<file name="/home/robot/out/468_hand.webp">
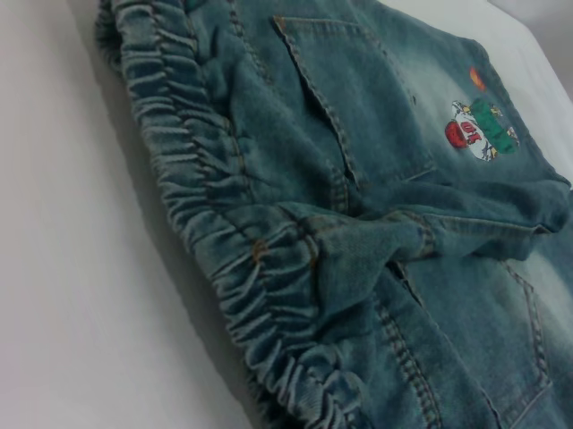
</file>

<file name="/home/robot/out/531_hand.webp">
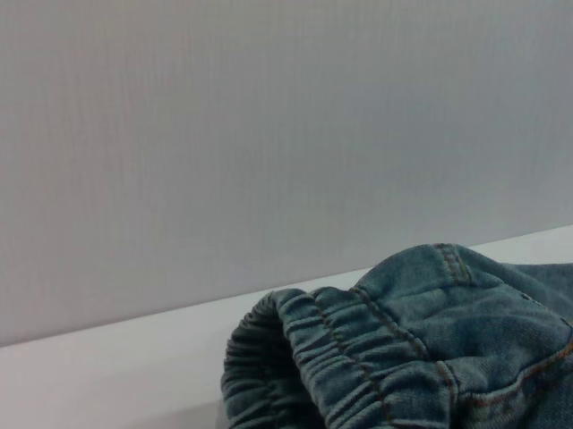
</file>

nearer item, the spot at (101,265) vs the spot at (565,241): the spot at (101,265)
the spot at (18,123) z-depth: 28.9 centimetres
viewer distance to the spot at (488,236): 46.1 centimetres
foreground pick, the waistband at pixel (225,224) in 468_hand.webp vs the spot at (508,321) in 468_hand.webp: the waistband at pixel (225,224) in 468_hand.webp
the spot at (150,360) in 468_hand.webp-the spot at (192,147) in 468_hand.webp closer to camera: the spot at (150,360) in 468_hand.webp
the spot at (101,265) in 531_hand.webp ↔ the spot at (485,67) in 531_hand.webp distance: 29.0 centimetres
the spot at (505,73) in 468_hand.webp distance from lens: 70.3 centimetres
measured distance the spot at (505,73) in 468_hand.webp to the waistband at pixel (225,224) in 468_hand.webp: 58.7 centimetres
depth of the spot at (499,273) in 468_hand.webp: 39.5 centimetres
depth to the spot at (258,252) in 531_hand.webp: 38.3 centimetres
